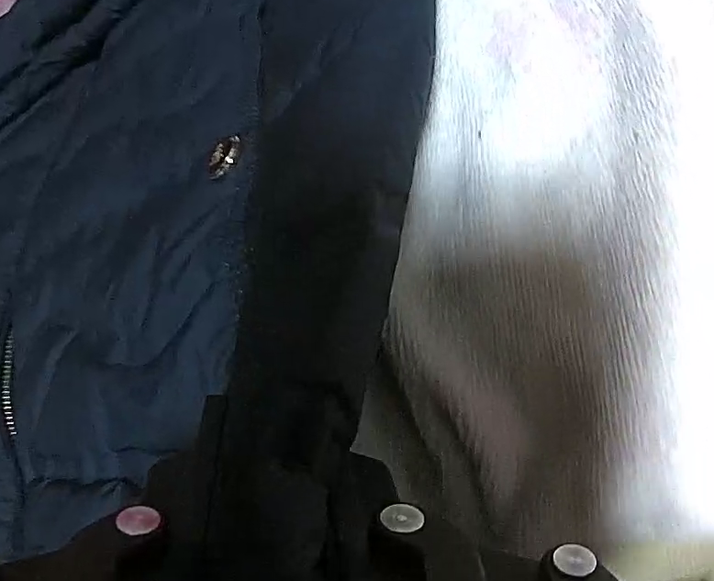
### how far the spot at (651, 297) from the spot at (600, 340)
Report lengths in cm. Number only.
1.5

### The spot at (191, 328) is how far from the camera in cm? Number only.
15.2

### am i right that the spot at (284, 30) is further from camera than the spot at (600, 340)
Yes.

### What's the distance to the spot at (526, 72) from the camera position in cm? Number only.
15.0

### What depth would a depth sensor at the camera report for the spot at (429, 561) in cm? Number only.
7.2

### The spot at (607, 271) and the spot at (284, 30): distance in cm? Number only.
13.2

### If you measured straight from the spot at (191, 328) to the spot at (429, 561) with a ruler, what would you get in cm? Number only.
10.2

